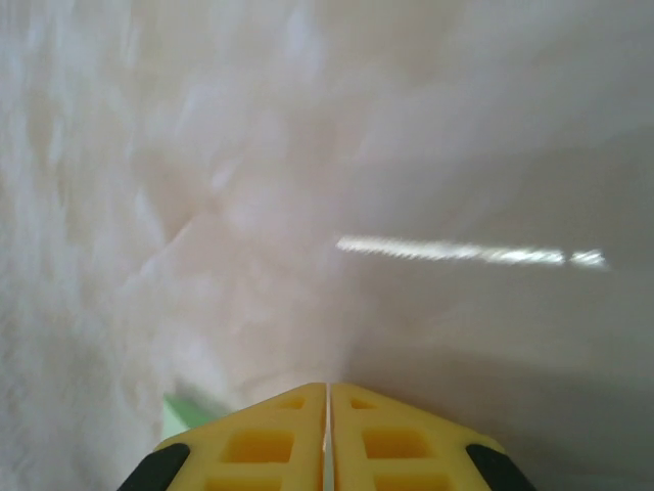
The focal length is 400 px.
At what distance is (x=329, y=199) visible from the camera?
9.1cm

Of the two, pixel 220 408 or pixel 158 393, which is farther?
pixel 158 393

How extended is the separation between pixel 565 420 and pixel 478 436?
14 millimetres

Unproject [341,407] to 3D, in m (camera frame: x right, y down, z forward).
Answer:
(0.003, 0.030, 0.076)

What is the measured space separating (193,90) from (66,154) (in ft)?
0.33

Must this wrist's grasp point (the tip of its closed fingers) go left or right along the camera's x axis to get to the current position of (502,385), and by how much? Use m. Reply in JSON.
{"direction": "right", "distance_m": 0.030}

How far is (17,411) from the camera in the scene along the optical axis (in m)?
0.27

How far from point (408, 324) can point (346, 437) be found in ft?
0.09

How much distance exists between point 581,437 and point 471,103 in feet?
0.19

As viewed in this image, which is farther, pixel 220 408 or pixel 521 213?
pixel 220 408

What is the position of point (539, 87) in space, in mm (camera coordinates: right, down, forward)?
(34, -26, 63)

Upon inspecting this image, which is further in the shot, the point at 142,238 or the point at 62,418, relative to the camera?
the point at 62,418

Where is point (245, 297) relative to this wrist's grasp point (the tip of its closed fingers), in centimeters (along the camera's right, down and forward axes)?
(-2.3, -2.2, 1.9)

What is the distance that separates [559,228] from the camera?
0.208 ft

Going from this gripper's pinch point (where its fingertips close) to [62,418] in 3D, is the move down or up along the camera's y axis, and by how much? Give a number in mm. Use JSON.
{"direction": "down", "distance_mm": 57}

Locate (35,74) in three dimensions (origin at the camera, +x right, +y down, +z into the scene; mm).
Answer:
(-144, -86, 196)

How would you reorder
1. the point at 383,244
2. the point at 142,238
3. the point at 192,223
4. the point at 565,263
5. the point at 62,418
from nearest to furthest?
the point at 565,263, the point at 383,244, the point at 192,223, the point at 142,238, the point at 62,418

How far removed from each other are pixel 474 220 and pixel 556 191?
0.01 m

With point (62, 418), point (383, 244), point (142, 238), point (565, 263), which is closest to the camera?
point (565, 263)

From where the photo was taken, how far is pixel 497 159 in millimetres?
68

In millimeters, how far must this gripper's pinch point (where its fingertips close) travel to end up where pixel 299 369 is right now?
12

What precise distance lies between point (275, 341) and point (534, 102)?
7.9 centimetres

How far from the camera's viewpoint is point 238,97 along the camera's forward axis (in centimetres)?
10.6

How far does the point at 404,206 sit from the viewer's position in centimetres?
8.0

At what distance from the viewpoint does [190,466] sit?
0.06 meters

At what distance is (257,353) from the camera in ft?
0.36

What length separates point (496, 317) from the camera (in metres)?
0.07
